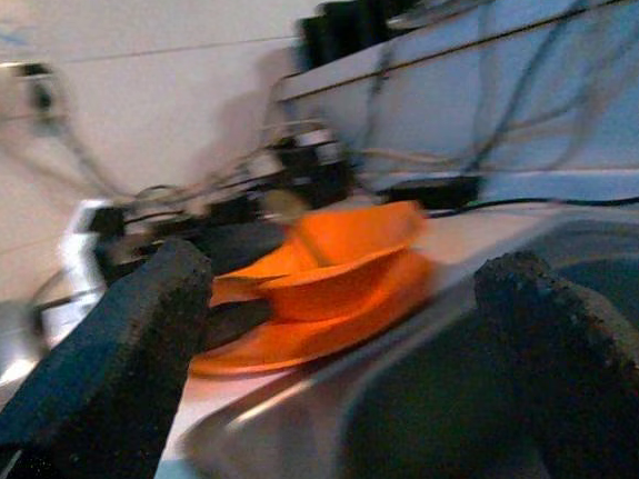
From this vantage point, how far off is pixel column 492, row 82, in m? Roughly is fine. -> 0.50 m.
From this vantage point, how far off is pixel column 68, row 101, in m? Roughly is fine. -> 0.72 m.
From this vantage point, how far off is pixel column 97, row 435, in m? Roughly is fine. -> 0.06 m.
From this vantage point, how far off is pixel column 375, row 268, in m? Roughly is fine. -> 0.30 m.
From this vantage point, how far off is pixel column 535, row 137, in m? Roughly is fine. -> 0.49 m.
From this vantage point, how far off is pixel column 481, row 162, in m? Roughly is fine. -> 0.55 m.
